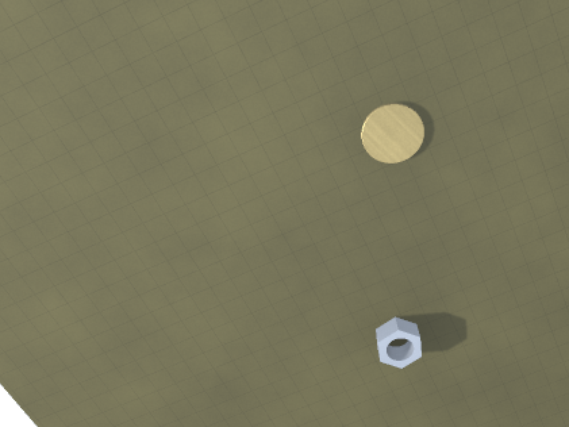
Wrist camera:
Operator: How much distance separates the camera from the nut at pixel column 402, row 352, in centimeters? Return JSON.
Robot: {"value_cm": 31.6}
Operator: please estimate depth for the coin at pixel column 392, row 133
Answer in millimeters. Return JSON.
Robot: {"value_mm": 269}
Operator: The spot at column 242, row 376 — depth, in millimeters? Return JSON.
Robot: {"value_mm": 328}
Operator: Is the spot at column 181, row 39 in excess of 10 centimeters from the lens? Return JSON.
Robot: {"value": true}
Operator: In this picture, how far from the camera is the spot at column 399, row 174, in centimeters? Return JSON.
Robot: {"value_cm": 28.0}
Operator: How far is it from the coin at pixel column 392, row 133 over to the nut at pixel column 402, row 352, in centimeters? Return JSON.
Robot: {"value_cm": 10.9}
